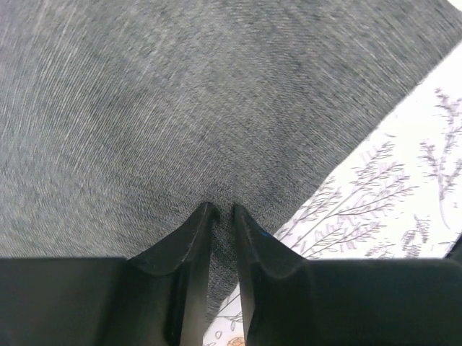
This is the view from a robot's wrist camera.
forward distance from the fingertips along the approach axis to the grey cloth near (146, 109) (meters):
0.022
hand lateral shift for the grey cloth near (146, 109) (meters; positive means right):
-0.034
